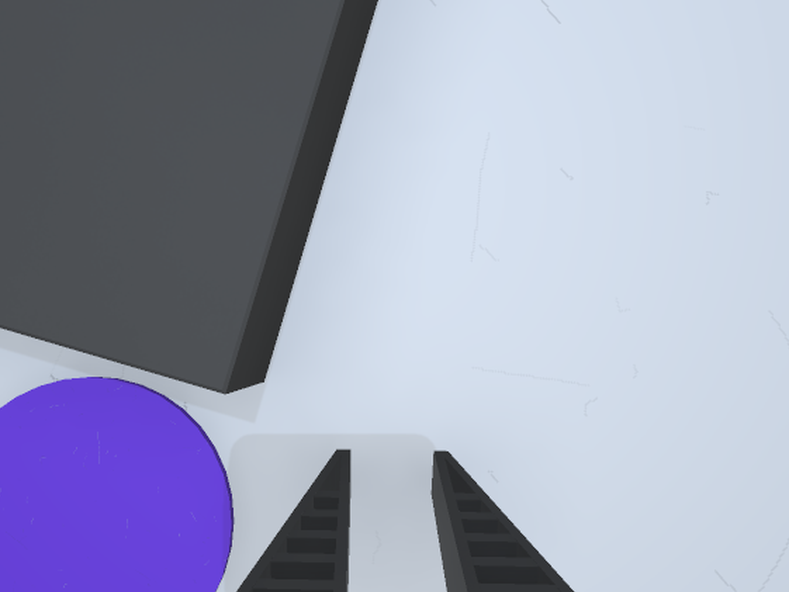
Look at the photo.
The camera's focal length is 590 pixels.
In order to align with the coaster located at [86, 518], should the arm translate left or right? left
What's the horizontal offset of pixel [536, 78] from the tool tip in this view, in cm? right: 4.6
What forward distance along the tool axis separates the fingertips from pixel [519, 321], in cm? 2.1
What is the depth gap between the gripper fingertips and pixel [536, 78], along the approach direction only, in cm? 5.3
